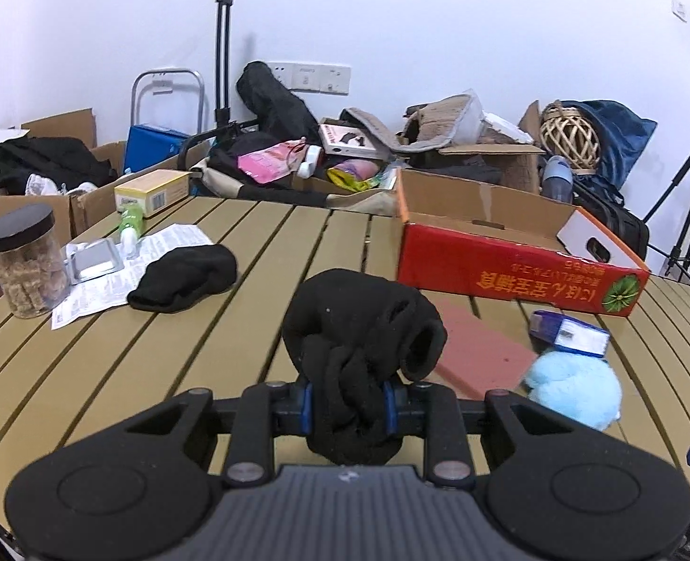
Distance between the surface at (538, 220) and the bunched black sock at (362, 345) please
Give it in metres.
Just about 0.525 metres.
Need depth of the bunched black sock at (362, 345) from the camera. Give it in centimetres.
12.7 centimetres.
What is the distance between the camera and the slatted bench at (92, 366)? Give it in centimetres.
Close to 22.2 centimetres.
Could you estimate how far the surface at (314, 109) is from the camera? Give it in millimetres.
The depth is 979 millimetres.
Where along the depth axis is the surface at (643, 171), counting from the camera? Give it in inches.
About 35.2 inches.
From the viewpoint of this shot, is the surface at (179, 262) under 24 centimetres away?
nope
